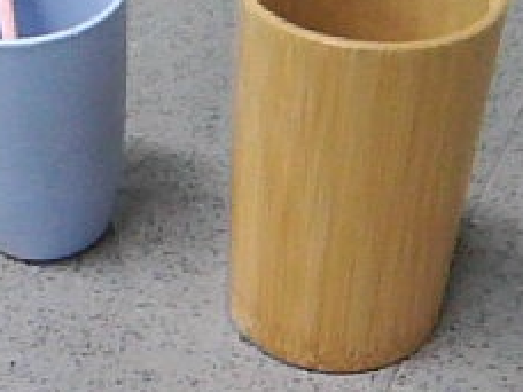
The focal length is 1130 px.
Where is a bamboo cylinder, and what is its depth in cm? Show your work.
Pixel: (368, 19)
Edge pixels: (234, 121), (469, 173)
Apparent size = sqrt((469 - 234)^2 + (173 - 121)^2) = 241 px
Real size: about 7.6 cm
Depth = focal length * real size / apparent size = 1130 * 7.6 / 241 = 35.6 cm
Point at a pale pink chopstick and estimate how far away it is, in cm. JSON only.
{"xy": [5, 19], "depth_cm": 42.2}
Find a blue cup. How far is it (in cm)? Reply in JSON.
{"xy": [30, 108], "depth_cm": 38.4}
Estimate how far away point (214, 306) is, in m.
0.430
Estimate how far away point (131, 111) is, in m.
0.530
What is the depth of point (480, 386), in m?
0.398
